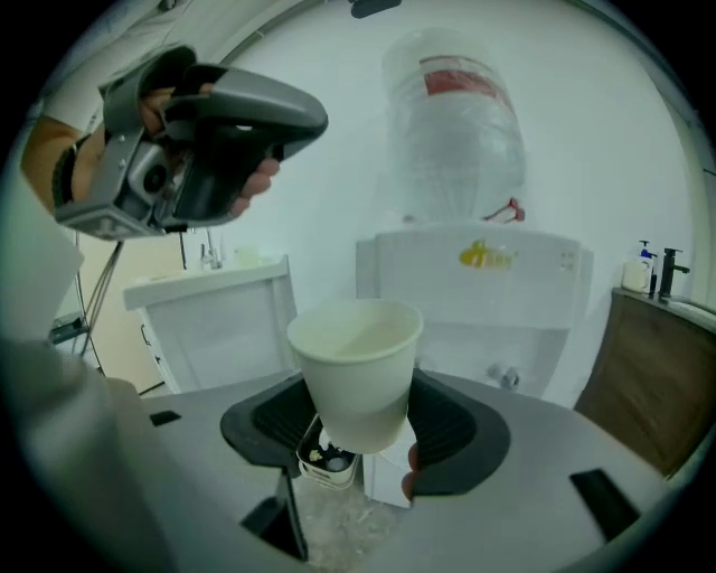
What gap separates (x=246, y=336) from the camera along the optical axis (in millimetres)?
486

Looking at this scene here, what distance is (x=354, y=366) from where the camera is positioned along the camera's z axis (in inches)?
2.22

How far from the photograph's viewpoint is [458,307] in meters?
0.170

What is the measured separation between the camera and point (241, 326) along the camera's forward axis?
0.469 meters

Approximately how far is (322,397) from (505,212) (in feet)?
0.983

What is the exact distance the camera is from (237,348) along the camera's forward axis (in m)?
0.460

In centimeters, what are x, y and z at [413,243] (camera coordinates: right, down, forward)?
(5.8, -4.5, 17.5)

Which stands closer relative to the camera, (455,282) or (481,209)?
(455,282)

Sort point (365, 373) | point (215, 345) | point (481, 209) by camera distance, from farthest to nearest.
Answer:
point (215, 345) → point (481, 209) → point (365, 373)

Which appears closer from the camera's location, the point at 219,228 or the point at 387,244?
the point at 387,244

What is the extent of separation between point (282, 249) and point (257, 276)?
0.506 ft

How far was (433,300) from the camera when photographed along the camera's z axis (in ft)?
0.589

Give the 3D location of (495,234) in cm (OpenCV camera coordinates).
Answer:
(13.7, -5.1, 14.0)

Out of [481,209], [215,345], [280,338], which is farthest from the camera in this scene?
[280,338]

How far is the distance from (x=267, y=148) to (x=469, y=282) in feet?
0.703

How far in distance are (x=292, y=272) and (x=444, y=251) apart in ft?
1.808

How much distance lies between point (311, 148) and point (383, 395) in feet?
2.245

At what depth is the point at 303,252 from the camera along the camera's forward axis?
56.5 centimetres

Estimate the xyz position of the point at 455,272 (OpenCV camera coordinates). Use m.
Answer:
(0.101, -0.014, 0.164)

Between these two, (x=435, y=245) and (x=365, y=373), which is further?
(x=435, y=245)

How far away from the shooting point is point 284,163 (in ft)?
1.698

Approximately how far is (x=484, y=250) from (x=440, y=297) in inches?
2.70

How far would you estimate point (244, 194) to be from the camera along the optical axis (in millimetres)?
106
